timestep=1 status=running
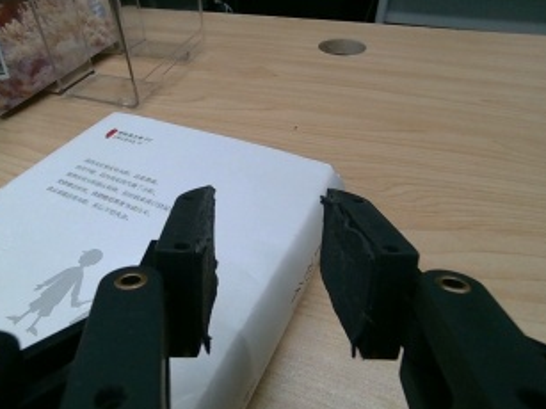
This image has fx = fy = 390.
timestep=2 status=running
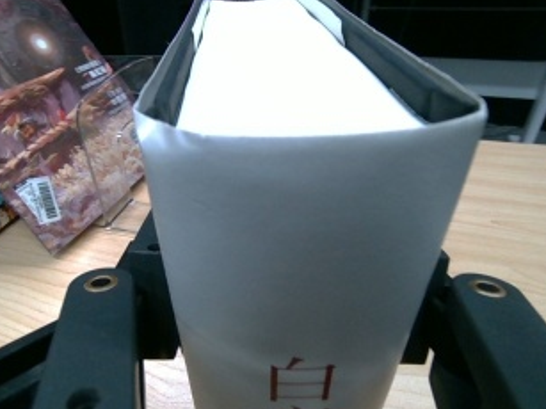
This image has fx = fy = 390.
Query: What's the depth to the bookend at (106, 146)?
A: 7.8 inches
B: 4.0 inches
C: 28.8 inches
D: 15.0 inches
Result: D
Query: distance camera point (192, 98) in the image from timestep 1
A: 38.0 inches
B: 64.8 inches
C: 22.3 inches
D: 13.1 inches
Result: D
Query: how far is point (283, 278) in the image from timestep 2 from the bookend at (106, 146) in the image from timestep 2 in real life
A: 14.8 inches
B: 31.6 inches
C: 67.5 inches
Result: A
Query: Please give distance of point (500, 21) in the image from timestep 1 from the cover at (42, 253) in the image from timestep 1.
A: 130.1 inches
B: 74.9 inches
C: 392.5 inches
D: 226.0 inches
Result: B
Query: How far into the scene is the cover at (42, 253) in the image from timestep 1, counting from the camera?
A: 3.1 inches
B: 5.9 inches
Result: B
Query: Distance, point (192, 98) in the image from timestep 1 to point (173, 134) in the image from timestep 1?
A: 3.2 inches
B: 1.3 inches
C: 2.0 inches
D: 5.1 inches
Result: D
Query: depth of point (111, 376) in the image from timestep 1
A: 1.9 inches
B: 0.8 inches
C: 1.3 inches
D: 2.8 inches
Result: A
